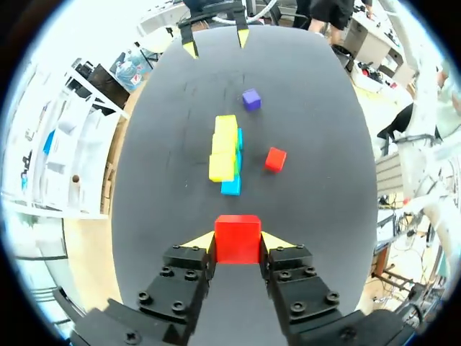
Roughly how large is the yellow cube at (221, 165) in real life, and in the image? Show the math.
Real size ≈ 3.9 cm
Edge pixels: (221, 153), (221, 181)
Size in pixels = 181 - 153 = 28 px
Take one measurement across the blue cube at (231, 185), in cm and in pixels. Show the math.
Real size ≈ 3.2 cm
Edge pixels: (221, 185), (240, 185)
Size in pixels = 240 - 221 = 19 px
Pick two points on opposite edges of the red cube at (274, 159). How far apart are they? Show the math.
Real size ≈ 4.0 cm
Edge pixels: (271, 170), (279, 149)
Size in pixels = √((279 - 271)² + (170 - 149)²) = 22 px
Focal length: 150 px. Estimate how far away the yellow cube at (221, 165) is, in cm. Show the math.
Depth = focal length × real size / size in pixels = 150 × 3.9 / 28 = 20.9 cm
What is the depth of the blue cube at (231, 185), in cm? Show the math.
Depth = focal length × real size / size in pixels = 150 × 3.2 / 19 = 25.3 cm
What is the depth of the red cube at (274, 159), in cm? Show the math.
Depth = focal length × real size / size in pixels = 150 × 4.0 / 22 = 27.3 cm
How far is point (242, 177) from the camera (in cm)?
29.0
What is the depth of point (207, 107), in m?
0.33
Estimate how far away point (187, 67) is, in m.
0.38
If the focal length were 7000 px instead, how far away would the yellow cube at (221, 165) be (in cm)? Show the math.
Depth = focal length × real size / size in pixels = 7000 × 3.9 / 28 = 975.0 cm
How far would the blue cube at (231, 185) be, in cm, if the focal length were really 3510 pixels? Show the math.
Depth = focal length × real size / size in pixels = 3510 × 3.2 / 19 = 591.2 cm
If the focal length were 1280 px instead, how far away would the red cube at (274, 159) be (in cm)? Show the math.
Depth = focal length × real size / size in pixels = 1280 × 4.0 / 22 = 232.7 cm
